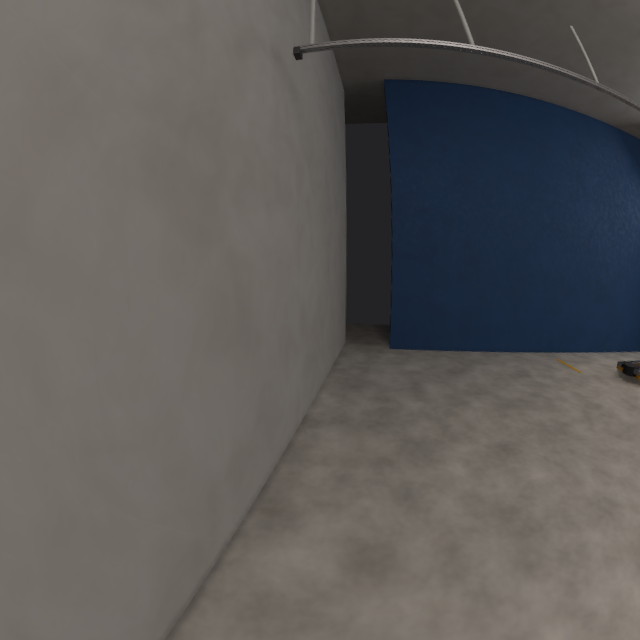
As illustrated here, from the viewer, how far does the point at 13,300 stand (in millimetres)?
272

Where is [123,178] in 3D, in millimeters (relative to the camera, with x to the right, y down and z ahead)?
(-435, -313, 482)

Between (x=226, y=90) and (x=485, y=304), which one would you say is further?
(x=485, y=304)

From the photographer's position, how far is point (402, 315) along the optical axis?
4.055 metres

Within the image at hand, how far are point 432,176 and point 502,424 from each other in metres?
3.427

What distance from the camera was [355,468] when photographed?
4.935 feet

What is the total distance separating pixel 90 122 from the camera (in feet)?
1.145

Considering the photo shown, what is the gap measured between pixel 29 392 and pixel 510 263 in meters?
4.761

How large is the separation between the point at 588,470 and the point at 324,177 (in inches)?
126.57

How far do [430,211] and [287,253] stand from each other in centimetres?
297.8

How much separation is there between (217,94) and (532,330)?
15.604 ft

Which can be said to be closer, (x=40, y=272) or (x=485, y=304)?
(x=40, y=272)

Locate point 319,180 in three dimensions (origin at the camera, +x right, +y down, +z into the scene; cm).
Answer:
(-0.4, -124.6, 237.4)

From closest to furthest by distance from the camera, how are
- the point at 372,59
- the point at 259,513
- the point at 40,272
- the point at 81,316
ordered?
the point at 40,272 → the point at 81,316 → the point at 259,513 → the point at 372,59

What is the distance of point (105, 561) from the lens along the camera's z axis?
36.0cm

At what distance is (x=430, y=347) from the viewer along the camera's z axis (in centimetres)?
403.6

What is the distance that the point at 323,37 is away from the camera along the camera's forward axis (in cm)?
222.8

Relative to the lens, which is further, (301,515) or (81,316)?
(301,515)

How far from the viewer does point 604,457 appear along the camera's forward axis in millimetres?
1098

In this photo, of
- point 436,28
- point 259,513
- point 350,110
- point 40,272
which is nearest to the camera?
point 40,272

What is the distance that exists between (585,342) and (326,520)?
5.058 m

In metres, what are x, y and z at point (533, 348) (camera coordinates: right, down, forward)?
(3.362, 0.449, 3.670)

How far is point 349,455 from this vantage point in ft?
5.371
